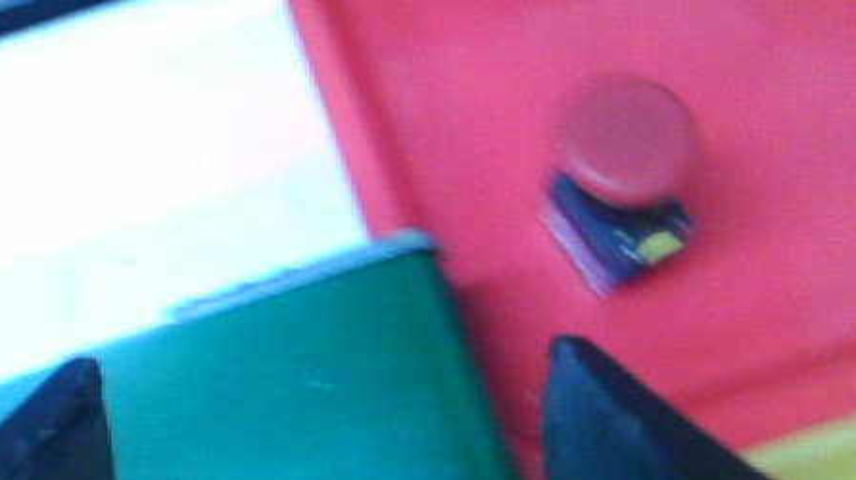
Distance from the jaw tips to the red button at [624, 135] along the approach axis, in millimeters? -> 154 mm.
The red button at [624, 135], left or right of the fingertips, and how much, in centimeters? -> 8.3 cm right.
